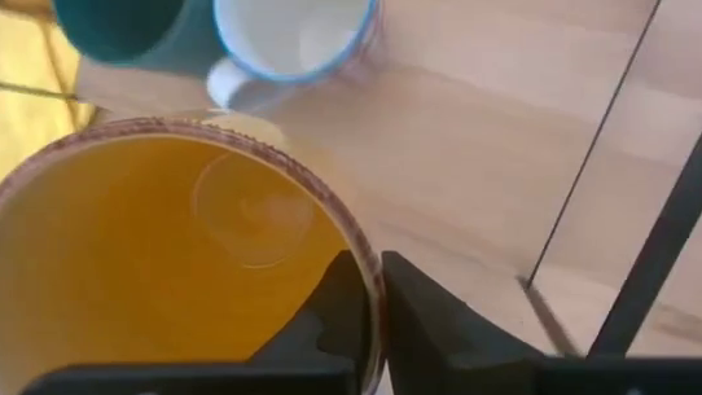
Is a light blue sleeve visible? Nope
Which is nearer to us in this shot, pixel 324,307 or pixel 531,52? Pixel 324,307
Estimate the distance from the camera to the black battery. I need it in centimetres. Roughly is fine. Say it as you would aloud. Not in view
